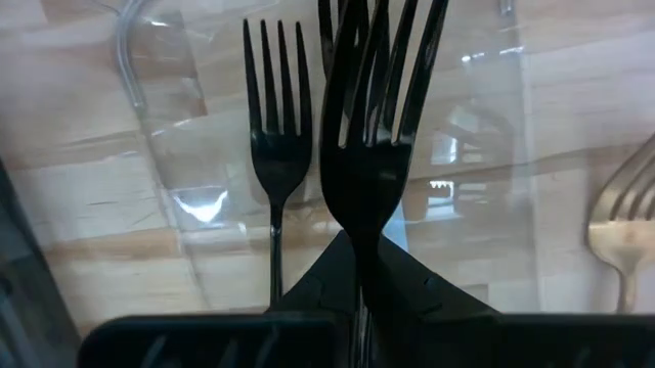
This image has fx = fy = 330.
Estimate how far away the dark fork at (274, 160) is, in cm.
12.5
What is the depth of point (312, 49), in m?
0.12
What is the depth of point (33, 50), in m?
0.13
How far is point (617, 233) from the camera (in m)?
0.12
